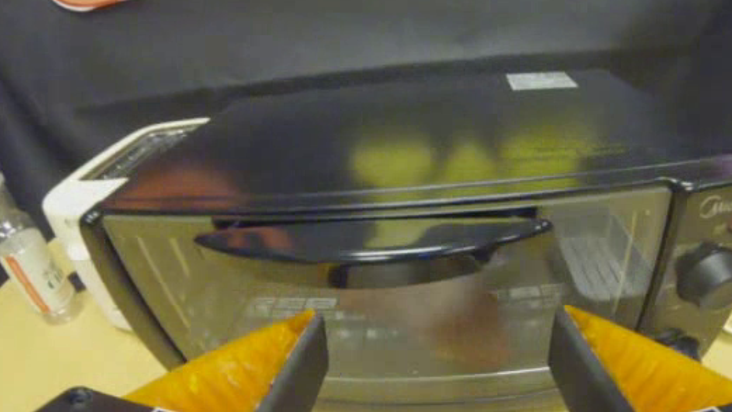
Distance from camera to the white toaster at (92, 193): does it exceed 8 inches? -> Yep
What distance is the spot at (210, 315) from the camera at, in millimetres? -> Looks like 227 millimetres.
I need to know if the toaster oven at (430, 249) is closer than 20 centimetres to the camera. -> Yep
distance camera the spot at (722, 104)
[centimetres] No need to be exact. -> The spot at (722, 104) sits about 48 centimetres away.
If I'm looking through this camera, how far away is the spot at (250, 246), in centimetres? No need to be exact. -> The depth is 17 centimetres.
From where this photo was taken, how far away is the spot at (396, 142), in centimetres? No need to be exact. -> Estimated at 23 centimetres.
